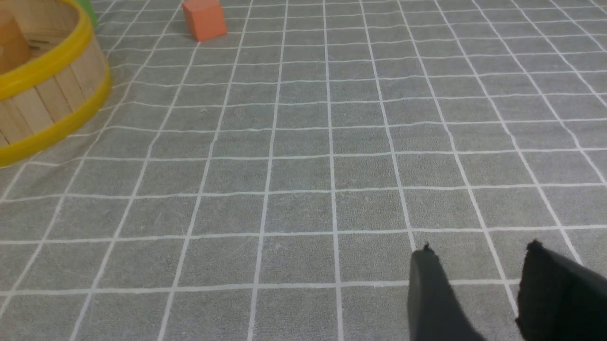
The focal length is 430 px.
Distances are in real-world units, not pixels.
What's the length of the vector from pixel 231,192 to pixel 199,299? Tell me briefly.
About 0.090 metres apart.
What's the length of the vector from pixel 126,246 to pixel 423,40? Tell me briefly.
About 0.368 metres apart.
What's the length of the vector from pixel 522,208 to pixel 206,285? Tell me briefly.
About 0.210 metres apart.
What distance separates pixel 206,285 from the camera? Answer in a sentence.
It's about 0.263 metres away.
Camera distance of pixel 423,40? Tell me briefly.
About 0.477 metres from the camera.
What's the distance from my viewpoint to pixel 522,208? Answer in a sentence.
It's 0.286 metres away.
